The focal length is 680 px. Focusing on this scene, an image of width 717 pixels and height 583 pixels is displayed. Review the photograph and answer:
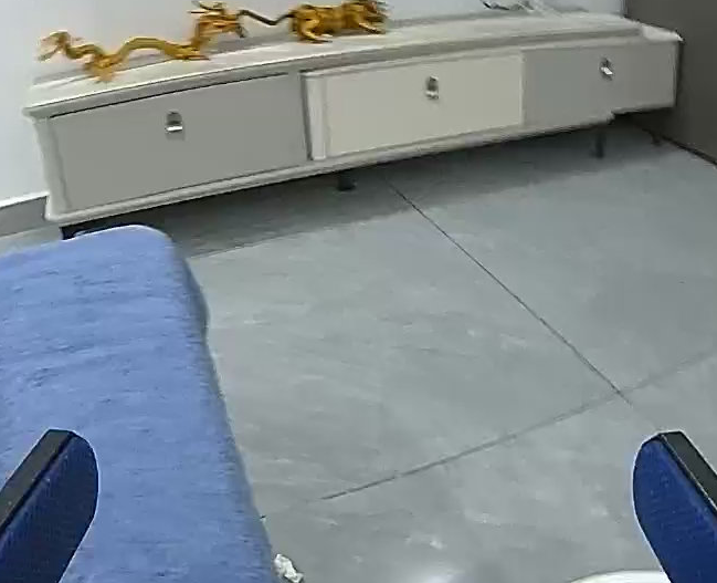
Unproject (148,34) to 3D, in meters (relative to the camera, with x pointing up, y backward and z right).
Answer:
(0.652, -1.596, -0.542)

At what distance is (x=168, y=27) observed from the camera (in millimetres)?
1603

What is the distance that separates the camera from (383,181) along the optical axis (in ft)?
6.112

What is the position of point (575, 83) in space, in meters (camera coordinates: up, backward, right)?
(0.583, -1.791, 0.615)

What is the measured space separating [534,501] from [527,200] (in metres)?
0.993

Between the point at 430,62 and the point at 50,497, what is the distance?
1.648 m

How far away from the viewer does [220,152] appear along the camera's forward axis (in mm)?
1536

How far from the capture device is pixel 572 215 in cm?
164.1

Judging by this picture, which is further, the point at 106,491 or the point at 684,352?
the point at 684,352

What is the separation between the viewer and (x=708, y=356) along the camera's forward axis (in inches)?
44.11

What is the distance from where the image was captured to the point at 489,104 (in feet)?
5.682

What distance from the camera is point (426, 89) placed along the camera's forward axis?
5.408ft

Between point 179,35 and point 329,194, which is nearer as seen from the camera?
point 179,35

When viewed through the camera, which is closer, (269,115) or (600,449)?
(600,449)

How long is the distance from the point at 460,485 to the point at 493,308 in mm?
466

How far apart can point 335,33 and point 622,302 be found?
3.177 ft

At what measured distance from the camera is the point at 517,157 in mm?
1981

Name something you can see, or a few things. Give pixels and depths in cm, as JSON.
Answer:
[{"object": "grey floor", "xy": [487, 342], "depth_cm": 121.6}]
